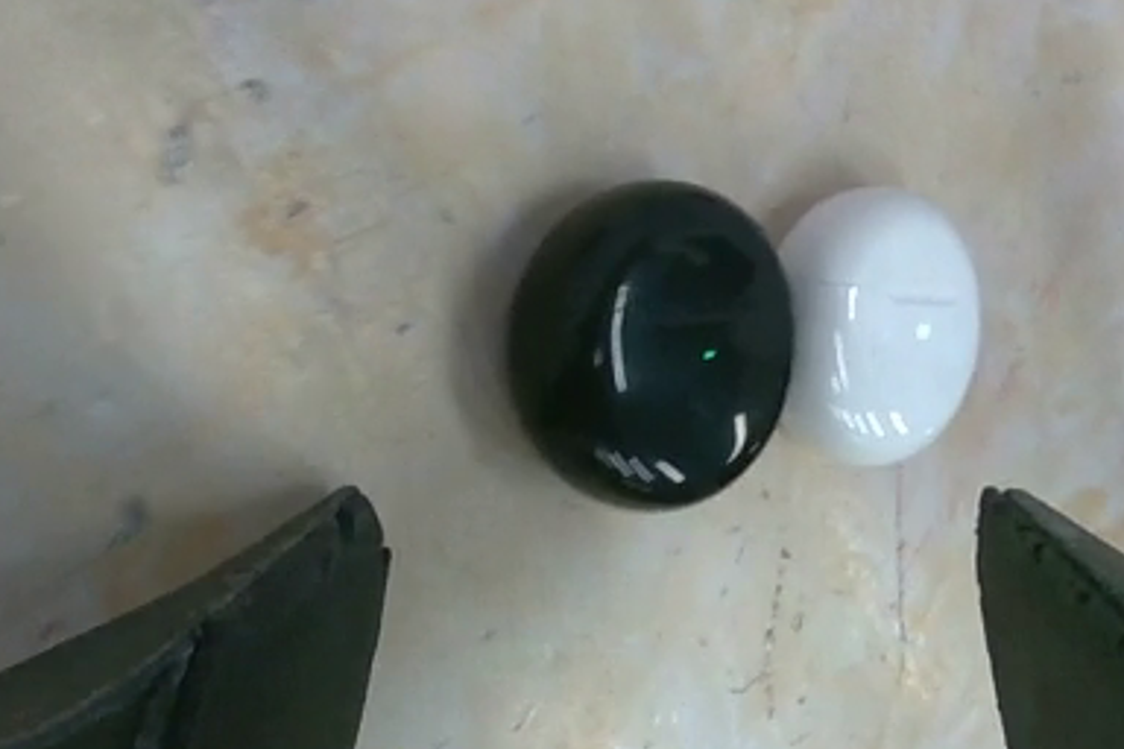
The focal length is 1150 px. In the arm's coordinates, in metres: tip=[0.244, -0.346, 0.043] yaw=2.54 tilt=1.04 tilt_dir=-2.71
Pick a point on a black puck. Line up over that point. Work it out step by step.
Black puck: pixel (648, 343)
Going straight down, the gripper lands at: (603, 504)
Offset right in the image ≈ 0.001 m
Offset up in the image ≈ 0.023 m
Image right, in the arm's axes = (cos(yaw), sin(yaw)) = (cos(2.54), sin(2.54)) = (-0.824, 0.566)
Image up, in the arm's axes = (-sin(yaw), cos(yaw)) = (-0.566, -0.824)
Move = offset right · image right + offset up · image up = 0.001 · (-0.824, 0.566) + 0.023 · (-0.566, -0.824) = (-0.014, -0.018) m
Goal = tip + move = (0.244, -0.346) + (-0.014, -0.018) = (0.230, -0.364) m
Length of the move = √((-0.014)² + (-0.018)²) = 0.023 m
Lined up before the move (within 0.02 m)? 0.023 ≥ 0.02, so no
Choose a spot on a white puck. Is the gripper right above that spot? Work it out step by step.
White puck: pixel (882, 326)
Going straight down, the gripper lands at: (603, 504)
Offset right in the image ≈ 0.053 m
Offset up in the image ≈ 0.025 m
Image right, in the arm's axes = (cos(yaw), sin(yaw)) = (cos(2.54), sin(2.54)) = (-0.824, 0.566)
Image up, in the arm's axes = (-sin(yaw), cos(yaw)) = (-0.566, -0.824)
Move = offset right · image right + offset up · image up = 0.053 · (-0.824, 0.566) + 0.025 · (-0.566, -0.824) = (-0.058, 0.009) m
Goal = tip + move = (0.244, -0.346) + (-0.058, 0.009) = (0.186, -0.337) m
Length of the move = √((-0.058)² + 0.009²) = 0.059 m
Lined up (within 0.02 m)? 0.059 ≥ 0.02, so no
